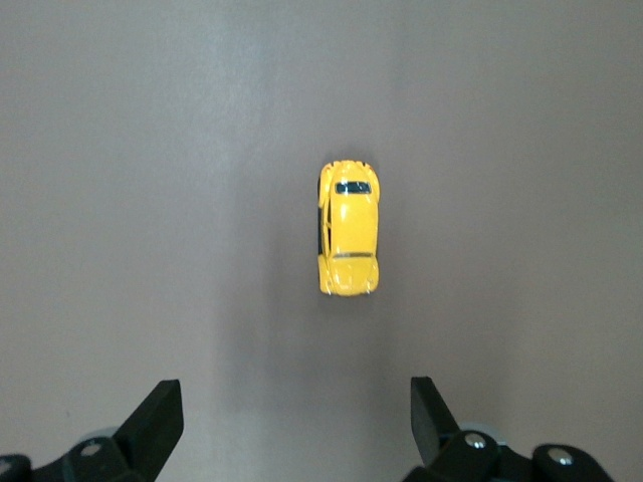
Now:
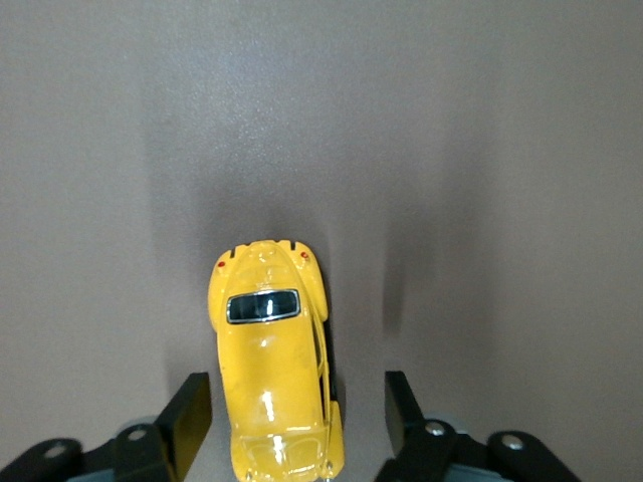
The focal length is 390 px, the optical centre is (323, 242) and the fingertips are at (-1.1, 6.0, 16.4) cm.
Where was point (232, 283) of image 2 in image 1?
[336, 176]
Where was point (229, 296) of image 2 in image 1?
[335, 182]
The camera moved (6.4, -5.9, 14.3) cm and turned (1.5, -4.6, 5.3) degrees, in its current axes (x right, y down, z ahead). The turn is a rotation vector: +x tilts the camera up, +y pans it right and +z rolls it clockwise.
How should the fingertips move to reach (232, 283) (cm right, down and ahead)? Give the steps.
Match in image 1: (336, 176)
Lens distortion: small
With the camera's turn undone = (336, 176) rotated by (-1.5, 4.6, -5.3) degrees = (362, 184)
Parallax in x = 362 - 232 = 130 px
Pixels from centre = 362 - 323 = 39 px
Depth = (focal length · move right - pixels from centre · move ahead) / parallax = (390 · 6.4 - 39 · 14.3) / 130 = (2496 - 557.7) / 130 = 1938.3 / 130 = 14.9 cm
Right of the camera = (x - centre x) · depth / focal length = (232 - 323) · 14.9 / 390 = -3.5 cm
Down from the camera = (y - centre y) · depth / focal length = (283 - 242) · 14.9 / 390 = 1.6 cm
From the fingertips = (right, down, depth) - fingertips = (-3.5, 1.6, 14.9) - (-1.1, 6.0, 16.4) = (-2.4, -4.4, -1.5) cm
Between the fingers? no
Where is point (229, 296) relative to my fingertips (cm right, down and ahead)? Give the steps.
Match in image 1: (335, 182)
Lens distortion: small
With the camera's turn undone = (335, 182) rotated by (-1.5, 4.6, -5.3) degrees = (361, 190)
Parallax in x = 361 - 229 = 132 px
Pixels from centre = 361 - 323 = 38 px
Depth = (focal length · move right - pixels from centre · move ahead) / parallax = (390 · 6.4 - 38 · 14.3) / 132 = (2496 - 543.4) / 132 = 1952.6 / 132 = 14.8 cm
Right of the camera = (x - centre x) · depth / focal length = (229 - 323) · 14.8 / 390 = -3.6 cm
Down from the camera = (y - centre y) · depth / focal length = (296 - 242) · 14.8 / 390 = 2.0 cm
From the fingertips = (right, down, depth) - fingertips = (-3.6, 2.0, 14.8) - (-1.1, 6.0, 16.4) = (-2.5, -4.0, -1.6) cm
Between the fingers? no
